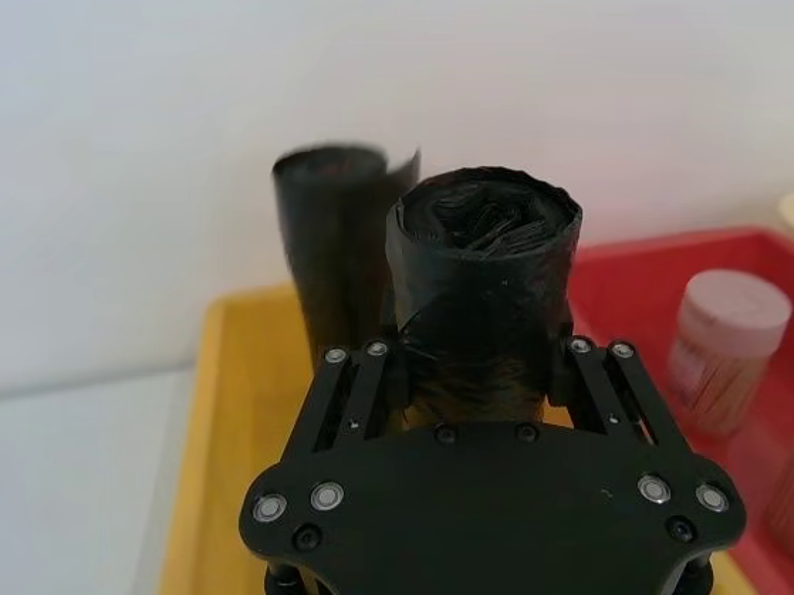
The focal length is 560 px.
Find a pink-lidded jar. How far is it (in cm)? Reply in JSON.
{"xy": [733, 314], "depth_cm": 28.2}
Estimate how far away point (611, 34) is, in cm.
33.2
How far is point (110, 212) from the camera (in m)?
0.30
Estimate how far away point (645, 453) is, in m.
0.11
